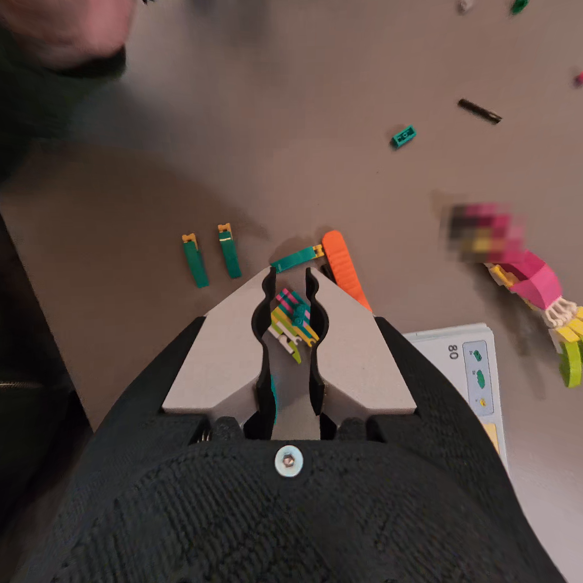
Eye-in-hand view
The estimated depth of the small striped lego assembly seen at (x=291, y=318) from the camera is 0.173 m.
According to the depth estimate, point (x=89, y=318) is 0.183 m from the camera.
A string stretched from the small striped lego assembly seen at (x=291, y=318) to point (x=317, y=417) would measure 0.077 m.
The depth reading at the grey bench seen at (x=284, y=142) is 0.180 m.
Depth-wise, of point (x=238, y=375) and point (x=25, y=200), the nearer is point (x=238, y=375).
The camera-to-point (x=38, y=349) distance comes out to 0.267 m.
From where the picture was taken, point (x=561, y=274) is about 0.178 m away.
